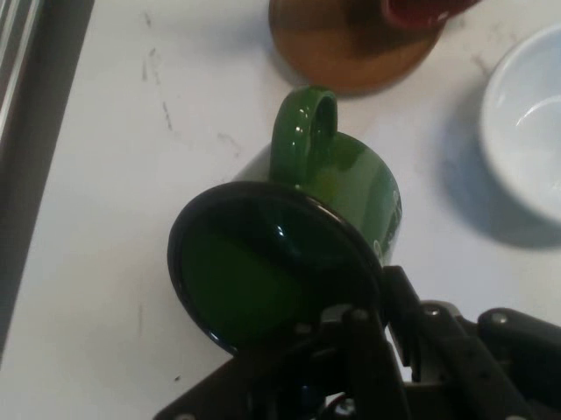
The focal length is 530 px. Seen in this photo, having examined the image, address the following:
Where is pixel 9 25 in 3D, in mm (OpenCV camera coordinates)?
(-260, -176, 512)

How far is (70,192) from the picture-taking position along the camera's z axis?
48.6cm

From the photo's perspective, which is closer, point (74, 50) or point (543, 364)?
point (543, 364)

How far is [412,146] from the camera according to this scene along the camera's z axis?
0.428 metres

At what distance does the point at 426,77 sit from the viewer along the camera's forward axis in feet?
1.428

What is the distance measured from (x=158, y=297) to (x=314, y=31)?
0.867ft

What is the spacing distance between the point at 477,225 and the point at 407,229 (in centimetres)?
5.2

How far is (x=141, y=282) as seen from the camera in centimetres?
45.9

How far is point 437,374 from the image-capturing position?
11.9 centimetres

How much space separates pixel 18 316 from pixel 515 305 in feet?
1.369

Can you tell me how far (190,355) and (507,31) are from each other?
368 mm

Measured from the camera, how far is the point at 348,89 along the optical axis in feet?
1.446

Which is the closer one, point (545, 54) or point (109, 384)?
point (545, 54)

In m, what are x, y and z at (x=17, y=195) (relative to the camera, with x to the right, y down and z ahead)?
(-0.246, -0.013, 0.499)

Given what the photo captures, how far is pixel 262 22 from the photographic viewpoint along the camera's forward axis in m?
0.474

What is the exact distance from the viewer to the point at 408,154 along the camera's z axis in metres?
0.428

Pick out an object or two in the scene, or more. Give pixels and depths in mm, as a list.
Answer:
- bowl (526, 132): 404 mm

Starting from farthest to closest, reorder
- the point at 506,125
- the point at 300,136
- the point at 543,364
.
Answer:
the point at 506,125, the point at 300,136, the point at 543,364
